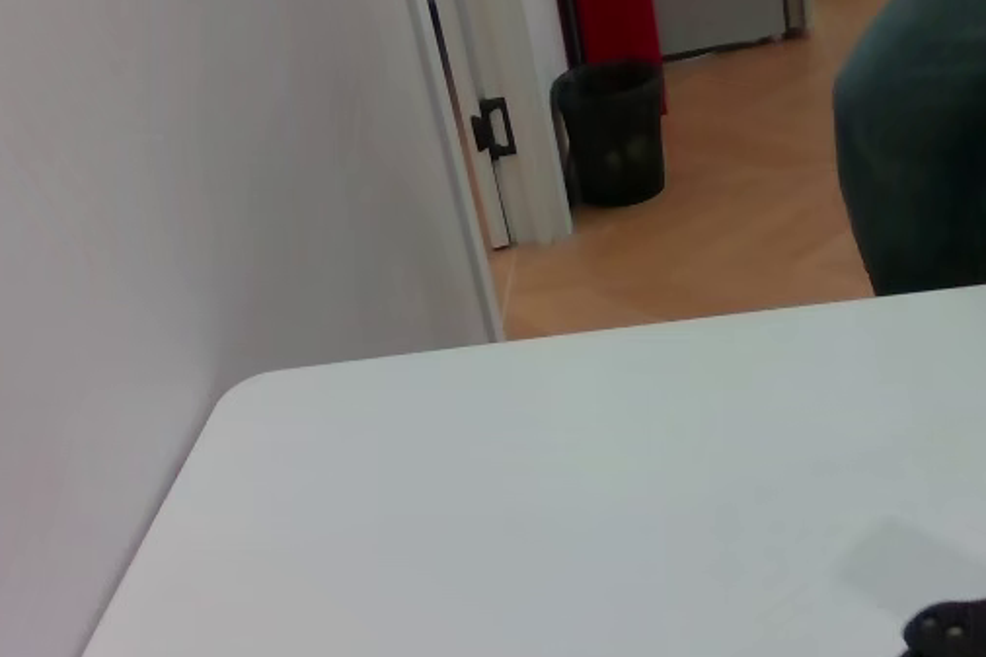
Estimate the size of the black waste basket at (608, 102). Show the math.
Physical size ≈ 30.8 cm
Edge pixels: (607, 63), (610, 205)
Size in pixels = √((610 - 607)² + (205 - 63)²) = 142 px
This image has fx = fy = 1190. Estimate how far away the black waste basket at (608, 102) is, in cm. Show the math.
Depth = focal length · physical size / size in pixels = 1190 · 30.8 / 142 = 258.1 cm
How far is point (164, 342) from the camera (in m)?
0.666
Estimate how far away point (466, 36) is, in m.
2.308
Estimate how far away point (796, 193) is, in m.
2.475
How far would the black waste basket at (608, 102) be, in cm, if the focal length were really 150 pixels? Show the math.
Depth = focal length · physical size / size in pixels = 150 · 30.8 / 142 = 32.5 cm
